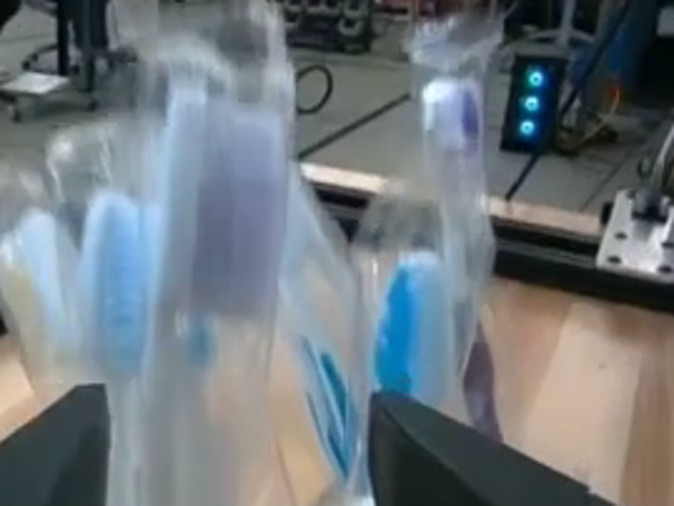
* **closer one (the spot at pixel (154, 311), the spot at pixel (68, 419)):** spot at pixel (68, 419)
* **closer one (the spot at pixel (549, 361), the spot at pixel (141, 266)):** spot at pixel (141, 266)
* **closer one (the spot at pixel (124, 389), the spot at pixel (655, 424)):** spot at pixel (124, 389)
* **the spot at pixel (76, 366) camera depth (inches):** 6
* **real distance the spot at pixel (549, 361) to the spot at pixel (141, 266) (inches):** 16
* **the spot at pixel (68, 419) → the spot at pixel (124, 389) length (inches):** 2
